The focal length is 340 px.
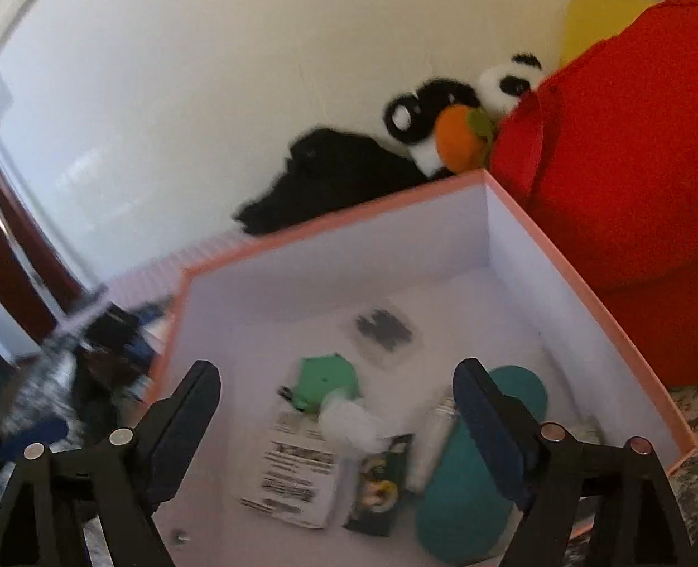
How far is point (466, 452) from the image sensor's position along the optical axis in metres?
0.217

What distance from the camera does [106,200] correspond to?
29.39 inches

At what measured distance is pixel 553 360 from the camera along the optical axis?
0.267 m

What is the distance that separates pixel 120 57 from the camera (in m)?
0.498

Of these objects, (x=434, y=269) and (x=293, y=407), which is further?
(x=434, y=269)

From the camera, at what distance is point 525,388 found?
0.236 meters

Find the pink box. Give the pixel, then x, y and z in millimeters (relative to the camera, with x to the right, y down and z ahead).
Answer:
(620, 339), at (168, 36, 162)

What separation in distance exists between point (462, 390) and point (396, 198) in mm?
251

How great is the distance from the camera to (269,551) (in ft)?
0.721

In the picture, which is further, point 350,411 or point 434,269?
point 434,269

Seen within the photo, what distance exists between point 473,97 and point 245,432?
0.547 m

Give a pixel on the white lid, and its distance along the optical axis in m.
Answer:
[347, 422], 0.257 m

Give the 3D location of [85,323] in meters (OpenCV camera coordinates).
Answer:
(-0.626, 0.101, 0.641)

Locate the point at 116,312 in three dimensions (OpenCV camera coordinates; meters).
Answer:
(-0.416, 0.056, 0.516)

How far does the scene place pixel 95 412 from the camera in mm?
375

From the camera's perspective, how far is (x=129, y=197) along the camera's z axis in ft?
2.433

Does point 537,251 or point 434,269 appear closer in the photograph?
point 537,251

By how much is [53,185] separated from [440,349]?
1089 millimetres

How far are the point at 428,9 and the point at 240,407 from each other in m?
0.687

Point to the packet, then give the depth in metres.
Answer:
[379, 487], 0.229 metres
